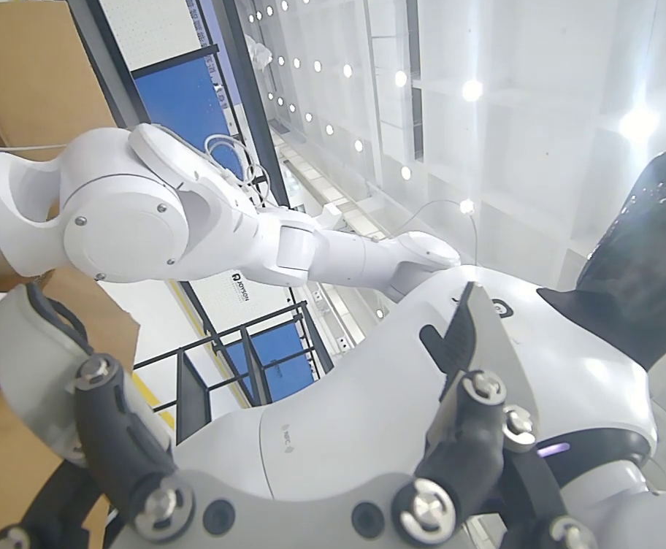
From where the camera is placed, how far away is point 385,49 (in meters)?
5.178

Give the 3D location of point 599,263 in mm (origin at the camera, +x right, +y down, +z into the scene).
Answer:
(348, -15, 481)

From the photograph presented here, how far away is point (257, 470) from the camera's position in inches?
17.18

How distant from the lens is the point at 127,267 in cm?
23.2

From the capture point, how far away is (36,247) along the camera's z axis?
197 mm

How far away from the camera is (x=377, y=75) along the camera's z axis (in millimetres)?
5471

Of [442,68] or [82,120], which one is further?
[442,68]

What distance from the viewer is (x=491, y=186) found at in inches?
188.43

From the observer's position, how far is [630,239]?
0.452 metres

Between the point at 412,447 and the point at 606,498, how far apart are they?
17.6 centimetres

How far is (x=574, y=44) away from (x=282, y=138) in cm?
534.5

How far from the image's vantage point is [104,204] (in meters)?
0.194

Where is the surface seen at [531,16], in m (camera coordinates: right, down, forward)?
(1.982, -2.558, 3.493)

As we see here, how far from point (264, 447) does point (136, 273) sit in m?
0.320

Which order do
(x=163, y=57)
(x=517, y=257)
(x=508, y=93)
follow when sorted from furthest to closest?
(x=517, y=257), (x=508, y=93), (x=163, y=57)

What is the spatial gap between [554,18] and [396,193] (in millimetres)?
3247

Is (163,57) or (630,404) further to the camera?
(163,57)

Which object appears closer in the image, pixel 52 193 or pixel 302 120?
pixel 52 193

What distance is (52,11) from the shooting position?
29.5 cm

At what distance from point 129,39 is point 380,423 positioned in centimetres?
295.1

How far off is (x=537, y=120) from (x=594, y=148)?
0.650 meters

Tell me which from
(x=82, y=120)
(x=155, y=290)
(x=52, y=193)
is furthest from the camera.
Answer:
(x=155, y=290)

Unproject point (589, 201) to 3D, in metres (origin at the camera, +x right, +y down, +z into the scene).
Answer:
(2.743, -0.778, 3.921)
